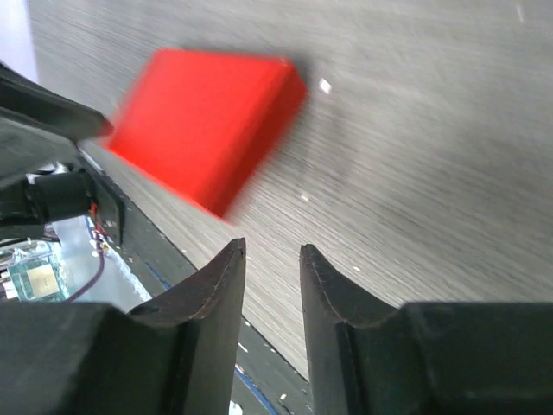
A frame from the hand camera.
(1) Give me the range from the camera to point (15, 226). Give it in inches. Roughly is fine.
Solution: 15in
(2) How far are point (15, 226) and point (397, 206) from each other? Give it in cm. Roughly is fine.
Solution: 42cm
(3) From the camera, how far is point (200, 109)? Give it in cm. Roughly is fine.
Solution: 19cm
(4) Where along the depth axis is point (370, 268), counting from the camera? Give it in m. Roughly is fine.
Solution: 0.18m
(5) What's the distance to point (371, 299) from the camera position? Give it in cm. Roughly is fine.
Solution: 8cm
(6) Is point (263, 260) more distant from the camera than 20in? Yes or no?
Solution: no
